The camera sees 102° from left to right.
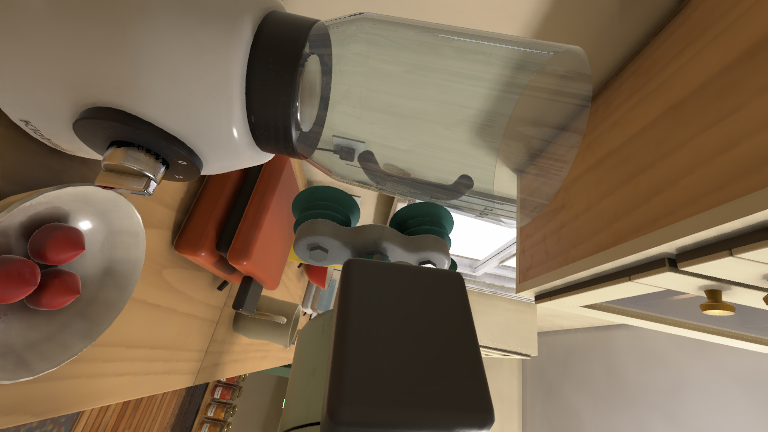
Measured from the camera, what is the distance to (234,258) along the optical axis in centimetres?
39.3

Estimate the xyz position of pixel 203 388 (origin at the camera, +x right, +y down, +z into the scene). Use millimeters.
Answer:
(-1523, 1455, 2624)

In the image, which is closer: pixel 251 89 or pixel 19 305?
pixel 251 89

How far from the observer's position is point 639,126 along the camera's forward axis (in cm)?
42.2

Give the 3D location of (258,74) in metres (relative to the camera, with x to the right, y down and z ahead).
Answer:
(-0.078, -0.088, 0.194)

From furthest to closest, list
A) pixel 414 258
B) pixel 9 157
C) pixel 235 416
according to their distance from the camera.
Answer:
1. pixel 235 416
2. pixel 9 157
3. pixel 414 258

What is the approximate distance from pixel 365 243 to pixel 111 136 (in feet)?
0.602

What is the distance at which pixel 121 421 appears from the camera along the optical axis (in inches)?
66.77

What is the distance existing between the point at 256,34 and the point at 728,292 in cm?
58.0

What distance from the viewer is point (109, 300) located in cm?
27.8

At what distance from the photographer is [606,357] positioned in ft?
6.721

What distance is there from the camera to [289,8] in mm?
496

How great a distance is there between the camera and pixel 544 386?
8.562ft

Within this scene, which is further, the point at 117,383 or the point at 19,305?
the point at 117,383

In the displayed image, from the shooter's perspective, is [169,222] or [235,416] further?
[235,416]

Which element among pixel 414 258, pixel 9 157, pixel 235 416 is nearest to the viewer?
pixel 414 258

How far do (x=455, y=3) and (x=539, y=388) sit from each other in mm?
3107

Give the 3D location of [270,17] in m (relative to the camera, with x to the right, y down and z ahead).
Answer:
(-0.074, -0.129, 0.202)

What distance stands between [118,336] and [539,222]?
678 millimetres

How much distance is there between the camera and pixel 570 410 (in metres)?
2.264

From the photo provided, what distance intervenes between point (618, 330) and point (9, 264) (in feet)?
8.555

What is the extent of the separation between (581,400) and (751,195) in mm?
2544

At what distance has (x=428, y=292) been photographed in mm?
73
